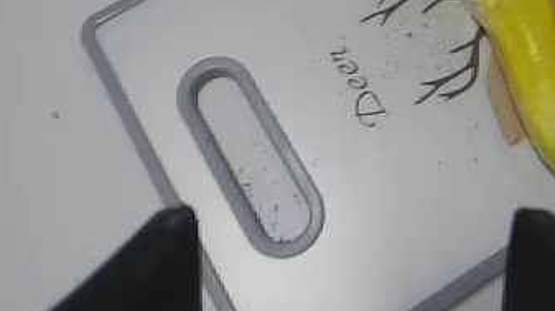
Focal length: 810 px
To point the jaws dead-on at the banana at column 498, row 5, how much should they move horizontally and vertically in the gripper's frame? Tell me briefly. You'd move 7.4 cm right and 4.3 cm down.
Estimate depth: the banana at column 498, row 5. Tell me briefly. 39.4 cm.
